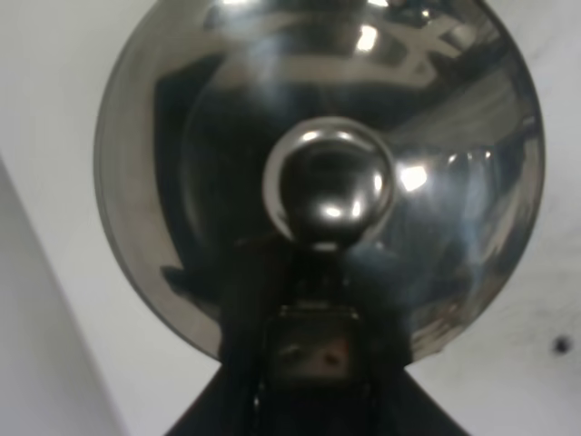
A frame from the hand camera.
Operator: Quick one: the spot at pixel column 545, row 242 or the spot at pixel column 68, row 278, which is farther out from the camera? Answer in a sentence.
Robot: As for the spot at pixel column 68, row 278 and the spot at pixel column 545, row 242, the farther away is the spot at pixel column 68, row 278.
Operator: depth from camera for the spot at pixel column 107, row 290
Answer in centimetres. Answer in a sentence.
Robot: The z-distance from the camera to the spot at pixel column 107, row 290 is 48.3 centimetres.
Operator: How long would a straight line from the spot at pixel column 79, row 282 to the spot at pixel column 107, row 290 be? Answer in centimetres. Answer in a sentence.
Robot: The spot at pixel column 107, row 290 lies at a distance from the spot at pixel column 79, row 282 of about 3.5 centimetres.
